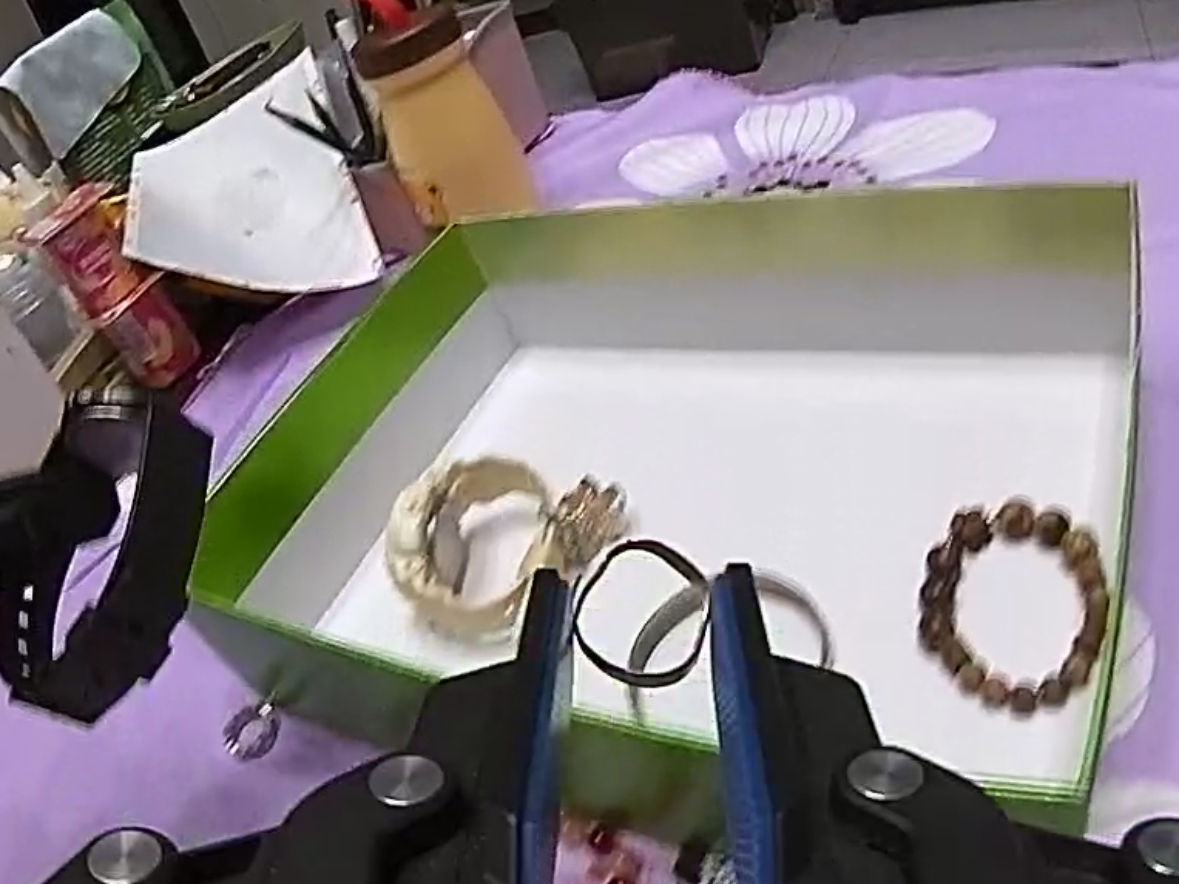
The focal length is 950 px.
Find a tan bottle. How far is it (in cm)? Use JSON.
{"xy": [451, 142], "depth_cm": 49.4}
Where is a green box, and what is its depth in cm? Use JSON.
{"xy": [795, 378], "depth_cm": 36.5}
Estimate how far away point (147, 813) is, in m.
0.283
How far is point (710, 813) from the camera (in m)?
0.198
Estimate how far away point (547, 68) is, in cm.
229.2
